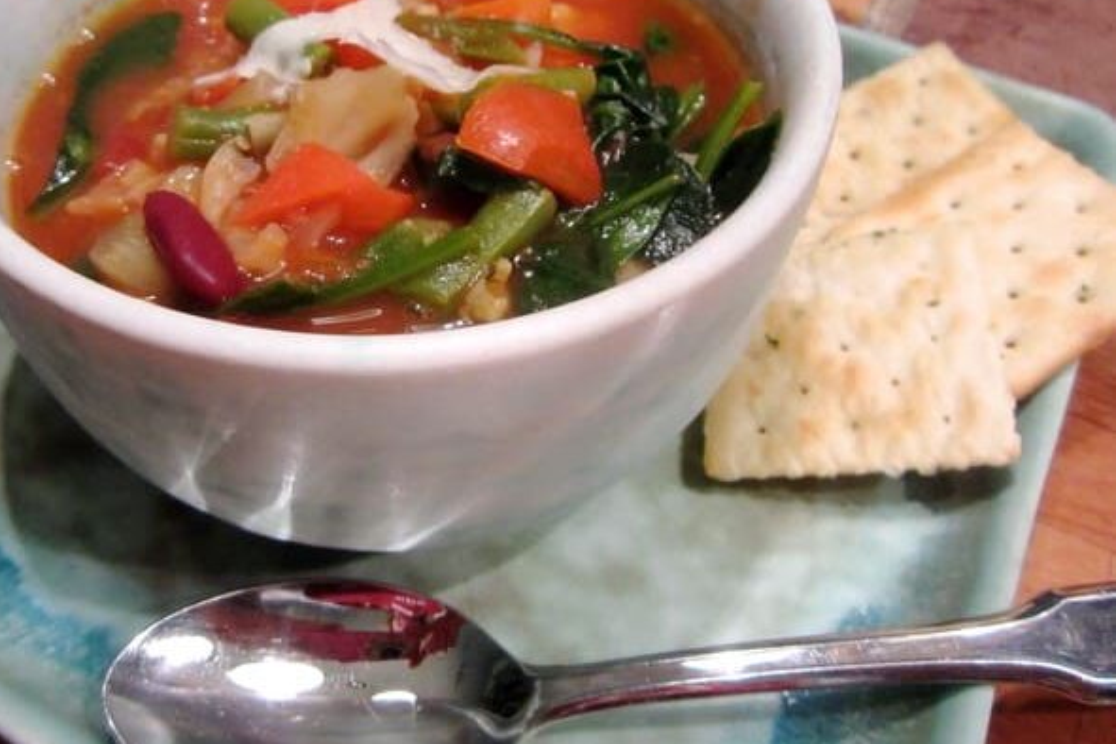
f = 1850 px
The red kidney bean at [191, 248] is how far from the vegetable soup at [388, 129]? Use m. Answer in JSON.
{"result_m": 0.040}
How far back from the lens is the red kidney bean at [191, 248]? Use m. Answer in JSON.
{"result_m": 0.257}
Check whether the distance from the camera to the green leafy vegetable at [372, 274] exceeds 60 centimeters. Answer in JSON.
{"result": false}
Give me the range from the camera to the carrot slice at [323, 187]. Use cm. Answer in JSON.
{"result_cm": 26.9}
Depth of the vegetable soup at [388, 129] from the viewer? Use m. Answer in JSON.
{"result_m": 0.280}
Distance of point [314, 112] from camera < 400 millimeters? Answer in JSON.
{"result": true}
